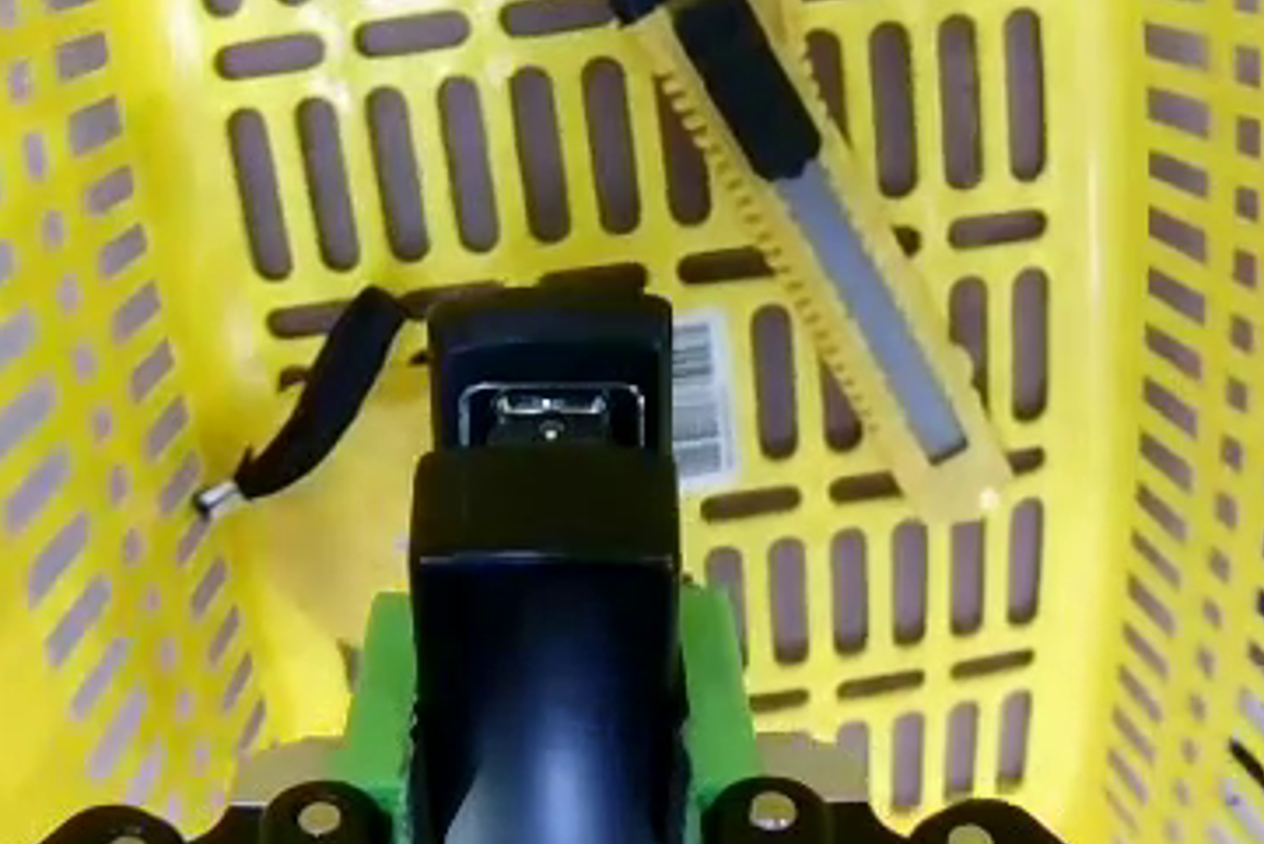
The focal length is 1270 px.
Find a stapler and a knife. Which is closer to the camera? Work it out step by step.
Stapler: pixel (540, 646), depth ≈ 11.7 cm
Knife: pixel (814, 194), depth ≈ 23.3 cm
Compare the depths: 11.7 < 23.3
Closer: stapler
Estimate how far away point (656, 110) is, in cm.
24.0
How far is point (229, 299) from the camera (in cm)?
25.0
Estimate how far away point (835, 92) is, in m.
0.239
